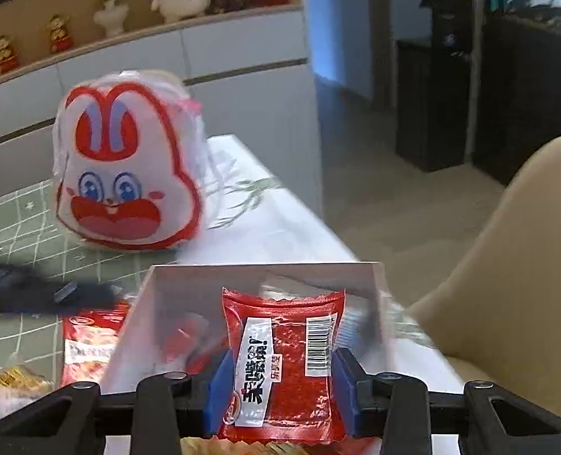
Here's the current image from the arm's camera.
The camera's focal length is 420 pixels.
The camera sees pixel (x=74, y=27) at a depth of 1.297 m.
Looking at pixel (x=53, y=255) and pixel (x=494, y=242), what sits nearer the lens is pixel (x=53, y=255).
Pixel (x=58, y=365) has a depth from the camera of 0.348 m.
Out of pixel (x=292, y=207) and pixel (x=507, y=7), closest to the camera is pixel (x=292, y=207).
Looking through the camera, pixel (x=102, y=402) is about 0.084 m away.
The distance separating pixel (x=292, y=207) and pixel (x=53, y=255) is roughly 0.326 m.
